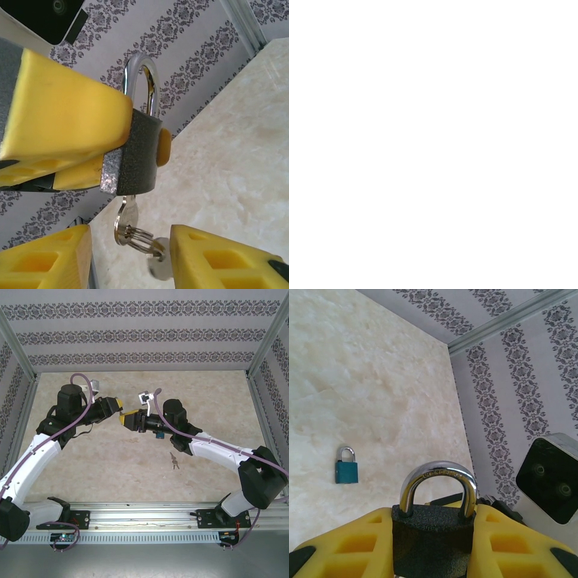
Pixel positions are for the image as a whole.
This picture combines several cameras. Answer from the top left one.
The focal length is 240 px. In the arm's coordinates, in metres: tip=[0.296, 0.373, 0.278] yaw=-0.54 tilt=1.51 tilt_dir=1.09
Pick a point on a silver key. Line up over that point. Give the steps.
Silver key: pixel (124, 214)
Where the gripper would land: (131, 236)
Gap right in the picture ~ 0.008 m (measured parallel to the ground, though from here the point appears left of the landing spot)
Gap up in the picture ~ -0.001 m
Picture right, in the arm's axes = (cos(yaw), sin(yaw)) = (cos(-0.54), sin(-0.54)) = (0.858, -0.514)
Picture up, in the arm's axes = (-sin(yaw), cos(yaw)) = (0.514, 0.858)
Move = gap right * picture right + gap up * picture up = 0.008 * (0.858, -0.514) + (-0.001) * (0.514, 0.858) = (0.006, -0.005) m
Goal = tip + move = (0.296, 0.373) + (0.006, -0.005) = (0.302, 0.368) m
Distance to move = sqrt(0.006**2 + (-0.005)**2) = 0.008 m
Lined up before the move (within 0.02 m)? 0.008 < 0.02, so yes
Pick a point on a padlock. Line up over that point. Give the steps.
Padlock: pixel (141, 155)
Where the gripper would land: (131, 236)
Gap right in the picture ~ 0.026 m
Gap up in the picture ~ 0.004 m
Picture right, in the arm's axes = (cos(yaw), sin(yaw)) = (cos(-0.54), sin(-0.54)) = (0.858, -0.514)
Picture up, in the arm's axes = (-sin(yaw), cos(yaw)) = (0.514, 0.858)
Move = gap right * picture right + gap up * picture up = 0.026 * (0.858, -0.514) + 0.004 * (0.514, 0.858) = (0.024, -0.010) m
Goal = tip + move = (0.296, 0.373) + (0.024, -0.010) = (0.320, 0.363) m
Distance to move = sqrt(0.024**2 + (-0.010)**2) = 0.026 m
Lined up before the move (within 0.02 m)? 0.026 >= 0.02, so no
